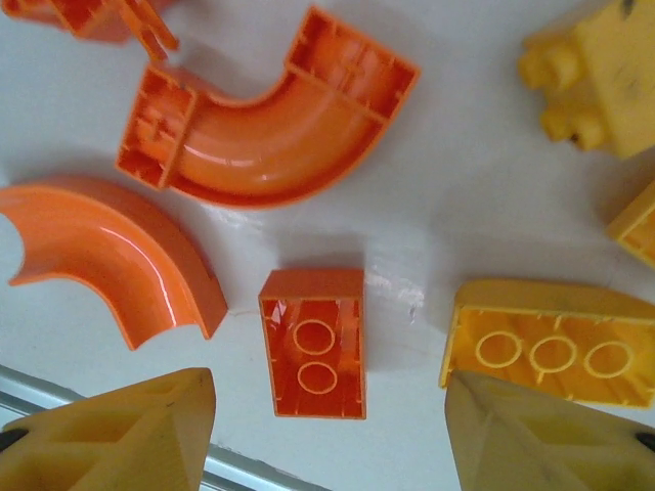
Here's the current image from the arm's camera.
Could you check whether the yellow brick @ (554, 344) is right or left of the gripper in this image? right
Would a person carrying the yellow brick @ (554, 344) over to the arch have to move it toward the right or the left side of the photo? left
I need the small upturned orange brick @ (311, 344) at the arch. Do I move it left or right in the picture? left
